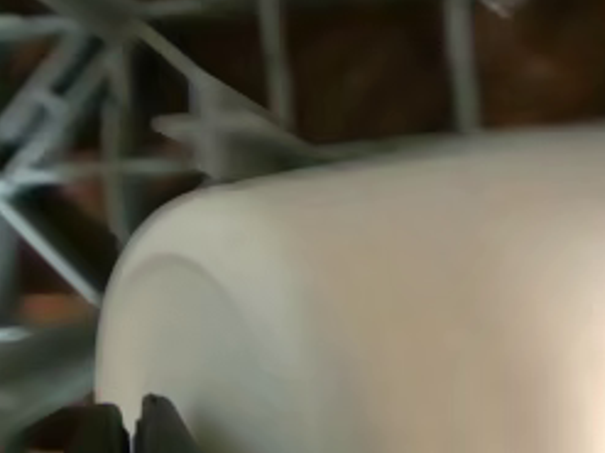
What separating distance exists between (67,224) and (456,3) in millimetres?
102

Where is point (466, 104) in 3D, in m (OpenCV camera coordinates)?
(0.033, -0.026, 0.177)

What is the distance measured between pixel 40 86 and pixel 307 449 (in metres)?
0.13

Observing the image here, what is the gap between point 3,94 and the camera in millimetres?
191

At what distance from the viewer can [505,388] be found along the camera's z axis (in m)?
0.09

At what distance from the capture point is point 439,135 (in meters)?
0.19

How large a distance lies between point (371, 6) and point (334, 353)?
121mm

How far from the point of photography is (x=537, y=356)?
0.09 meters

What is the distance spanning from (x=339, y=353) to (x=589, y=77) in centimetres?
12.5

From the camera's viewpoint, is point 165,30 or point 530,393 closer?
point 530,393

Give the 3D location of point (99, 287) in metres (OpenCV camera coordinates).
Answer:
(-0.048, 0.015, 0.186)

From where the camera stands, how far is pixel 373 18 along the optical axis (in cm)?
18.7

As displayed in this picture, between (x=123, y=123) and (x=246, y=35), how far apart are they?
0.04 metres

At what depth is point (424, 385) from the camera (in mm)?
83

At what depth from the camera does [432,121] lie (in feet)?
0.61

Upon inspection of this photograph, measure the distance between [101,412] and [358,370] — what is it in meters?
0.03

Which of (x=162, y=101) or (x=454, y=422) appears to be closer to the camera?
(x=454, y=422)

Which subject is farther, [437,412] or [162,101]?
[162,101]

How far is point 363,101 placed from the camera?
0.618ft

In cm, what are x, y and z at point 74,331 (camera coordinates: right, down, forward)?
(-4.1, 2.0, 14.2)

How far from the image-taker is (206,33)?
18.4 cm
